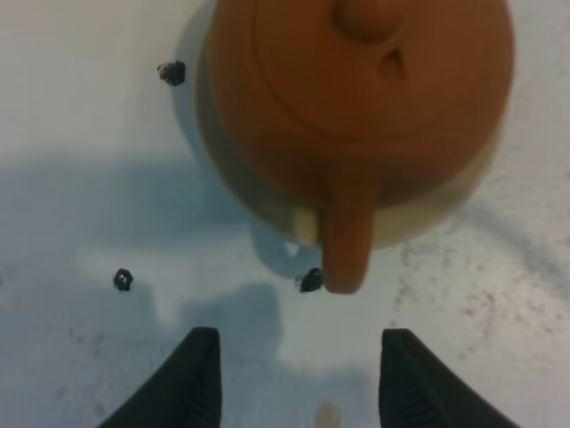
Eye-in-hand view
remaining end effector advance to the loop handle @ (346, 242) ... 1 inch
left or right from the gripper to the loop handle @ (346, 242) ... Right
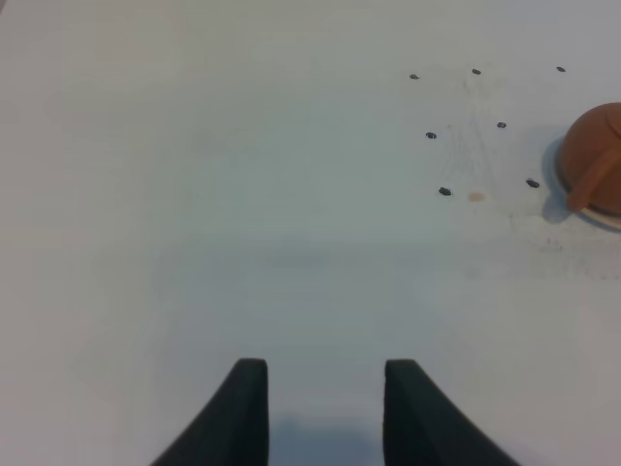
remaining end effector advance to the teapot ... 12 inches
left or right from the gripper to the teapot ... Right
